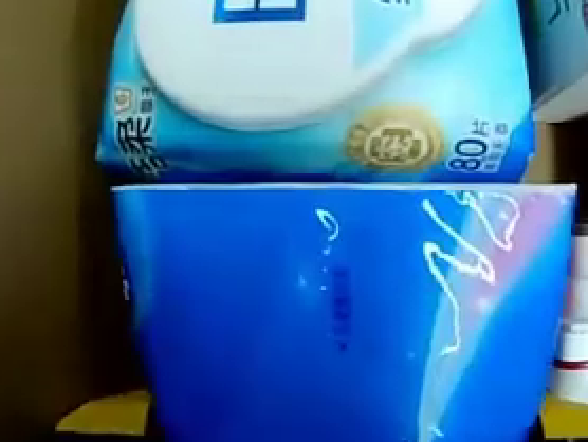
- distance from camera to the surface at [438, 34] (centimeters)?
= 7.2
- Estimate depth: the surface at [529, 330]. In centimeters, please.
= 7.7
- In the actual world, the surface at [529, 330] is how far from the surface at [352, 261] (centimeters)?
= 3.8
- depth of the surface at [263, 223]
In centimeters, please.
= 8.1
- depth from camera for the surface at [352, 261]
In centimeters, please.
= 7.8
